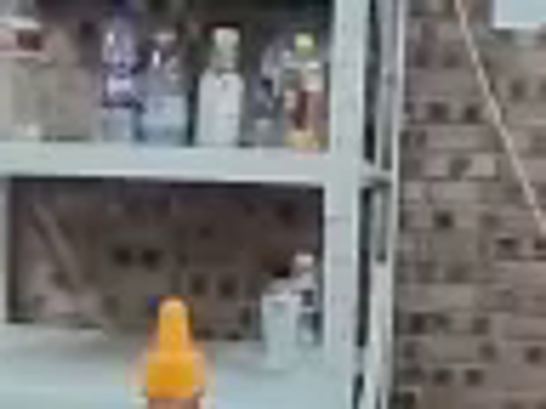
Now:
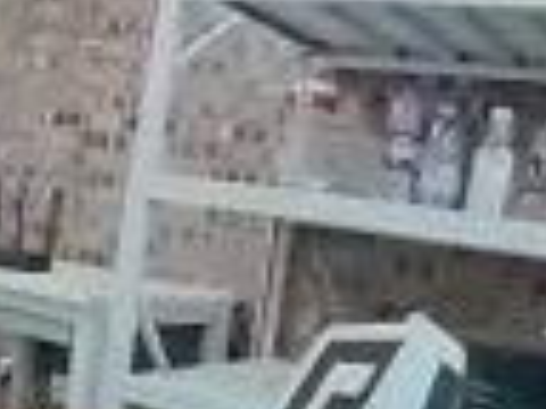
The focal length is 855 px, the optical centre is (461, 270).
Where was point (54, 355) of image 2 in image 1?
out of view
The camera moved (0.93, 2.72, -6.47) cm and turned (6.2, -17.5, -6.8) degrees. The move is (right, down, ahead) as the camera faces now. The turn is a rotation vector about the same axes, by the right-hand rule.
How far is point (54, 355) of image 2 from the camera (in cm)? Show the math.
Same point in image 1: out of view, so can't triangulate
Estimated depth ~ 252.1 cm
